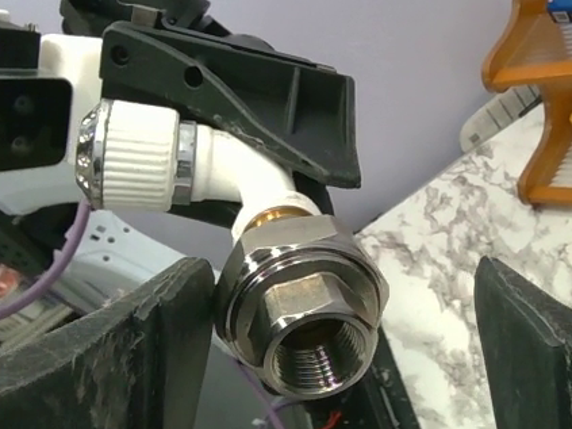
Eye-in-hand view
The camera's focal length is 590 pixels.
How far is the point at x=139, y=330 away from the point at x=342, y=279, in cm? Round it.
My estimate is 5cm.
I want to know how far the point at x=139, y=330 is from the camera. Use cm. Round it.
It's roughly 11cm from the lens.
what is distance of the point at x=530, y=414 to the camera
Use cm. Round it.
The camera is 10cm from the point at x=530, y=414.
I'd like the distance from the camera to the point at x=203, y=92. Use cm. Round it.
Close to 22cm.
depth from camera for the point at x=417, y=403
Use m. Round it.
The camera is 0.57m from the point at x=417, y=403.
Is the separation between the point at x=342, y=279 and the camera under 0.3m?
Yes
